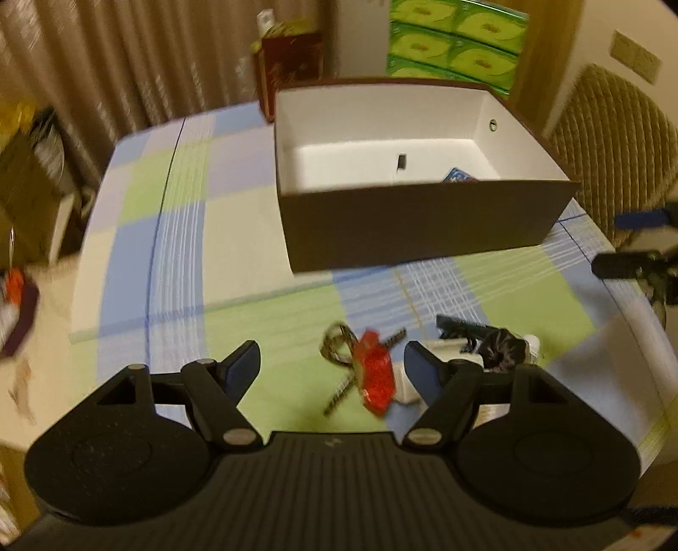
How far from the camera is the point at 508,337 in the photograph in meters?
0.25

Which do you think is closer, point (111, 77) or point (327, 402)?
point (327, 402)

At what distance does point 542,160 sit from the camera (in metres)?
0.33

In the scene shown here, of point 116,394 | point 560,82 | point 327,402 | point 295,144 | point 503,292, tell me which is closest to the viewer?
point 116,394

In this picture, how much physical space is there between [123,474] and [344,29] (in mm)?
1455

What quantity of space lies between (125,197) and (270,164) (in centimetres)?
24.7

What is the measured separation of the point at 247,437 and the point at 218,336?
266mm

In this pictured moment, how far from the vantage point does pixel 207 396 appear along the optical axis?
0.250 ft

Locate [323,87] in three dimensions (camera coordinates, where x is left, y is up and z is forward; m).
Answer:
(0.014, 0.259, 0.395)

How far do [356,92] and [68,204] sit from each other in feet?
4.07

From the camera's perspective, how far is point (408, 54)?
525 mm

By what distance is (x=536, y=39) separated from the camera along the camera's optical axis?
0.56 meters

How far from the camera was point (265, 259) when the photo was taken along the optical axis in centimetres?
36.0

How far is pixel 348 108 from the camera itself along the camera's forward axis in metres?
0.43

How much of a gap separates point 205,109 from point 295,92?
1.13 m

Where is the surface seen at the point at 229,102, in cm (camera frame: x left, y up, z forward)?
(51.6, 82.9, 134.5)

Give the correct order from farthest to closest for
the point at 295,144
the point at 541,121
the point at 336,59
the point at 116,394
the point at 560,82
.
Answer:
1. the point at 336,59
2. the point at 541,121
3. the point at 560,82
4. the point at 295,144
5. the point at 116,394

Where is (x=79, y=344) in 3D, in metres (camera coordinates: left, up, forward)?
(0.312, -0.090, 0.287)

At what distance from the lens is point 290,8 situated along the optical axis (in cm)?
99.7

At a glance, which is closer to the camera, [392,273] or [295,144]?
[392,273]

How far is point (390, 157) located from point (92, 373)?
0.51 m

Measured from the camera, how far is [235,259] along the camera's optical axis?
14.14 inches
